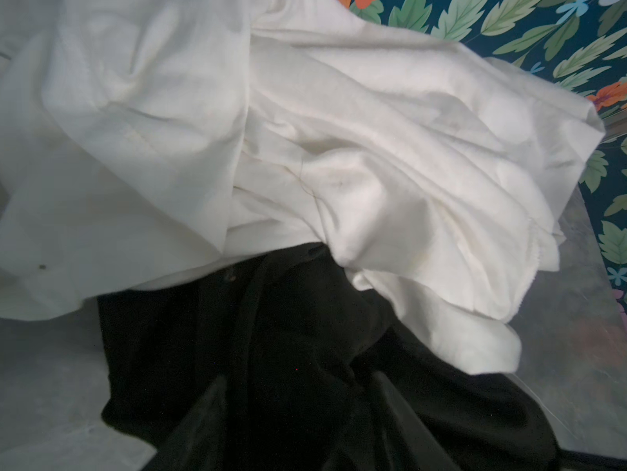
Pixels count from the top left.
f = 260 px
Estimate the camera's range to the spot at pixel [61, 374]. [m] Somewhere near 0.118 metres.
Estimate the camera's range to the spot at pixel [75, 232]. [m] Somewhere near 0.104 metres.
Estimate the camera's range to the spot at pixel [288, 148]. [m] Somewhere near 0.125 metres.
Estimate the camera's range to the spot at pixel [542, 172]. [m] Somewhere near 0.185 metres.
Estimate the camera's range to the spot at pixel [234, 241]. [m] Somewhere near 0.116 metres.
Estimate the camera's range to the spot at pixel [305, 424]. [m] Somewhere near 0.088 metres.
